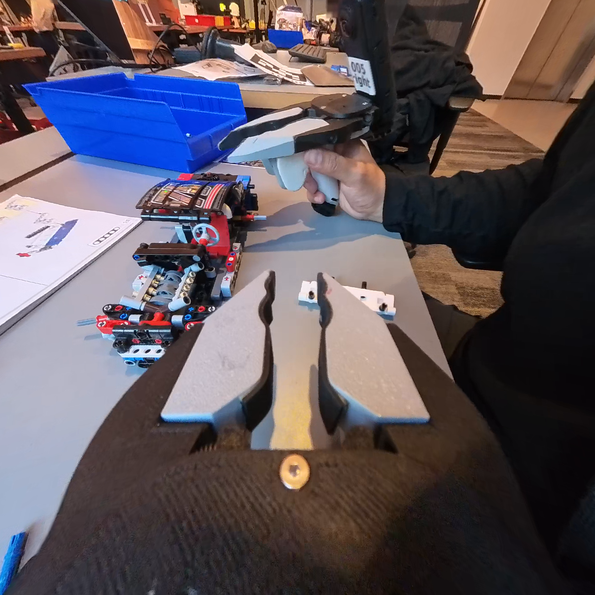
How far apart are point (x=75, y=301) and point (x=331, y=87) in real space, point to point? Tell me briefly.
The actual distance between point (x=75, y=301) and point (x=331, y=87) is close to 71.9 centimeters.
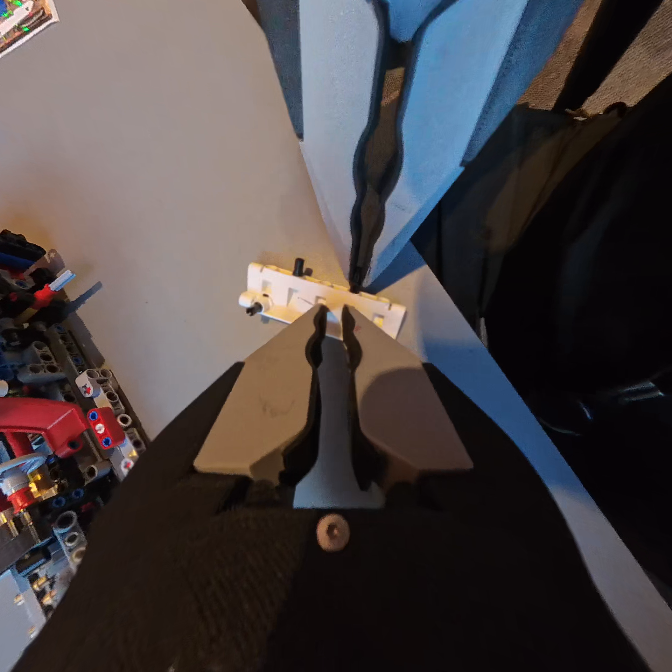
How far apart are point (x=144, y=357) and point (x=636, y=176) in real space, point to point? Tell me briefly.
The actual distance between point (x=144, y=357) and point (x=636, y=176) is close to 28.7 centimeters.
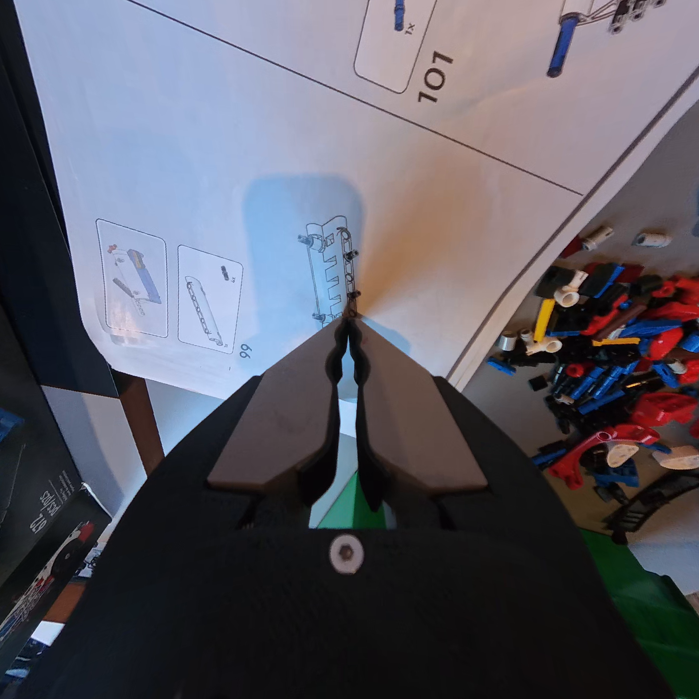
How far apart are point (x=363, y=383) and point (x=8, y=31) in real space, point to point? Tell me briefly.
The actual distance between point (x=363, y=383) and point (x=8, y=31) is close to 16.4 centimeters.
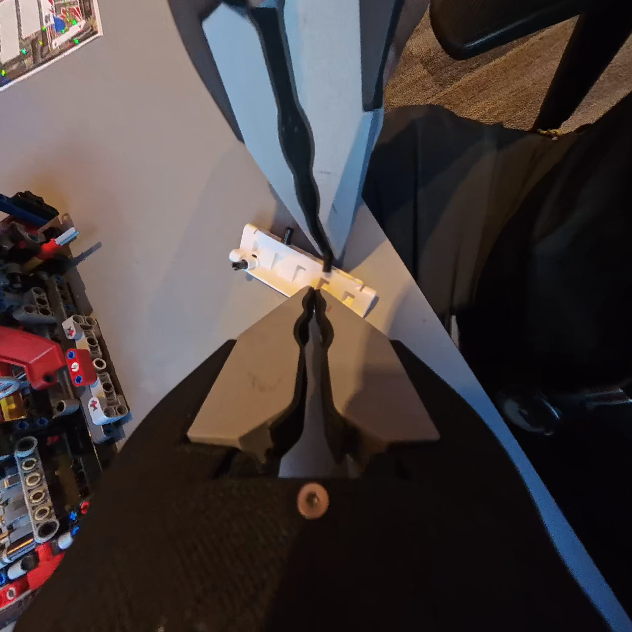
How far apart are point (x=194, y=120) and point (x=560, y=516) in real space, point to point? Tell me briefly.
The actual distance between point (x=194, y=120) and point (x=560, y=516) is close to 31.7 centimeters.
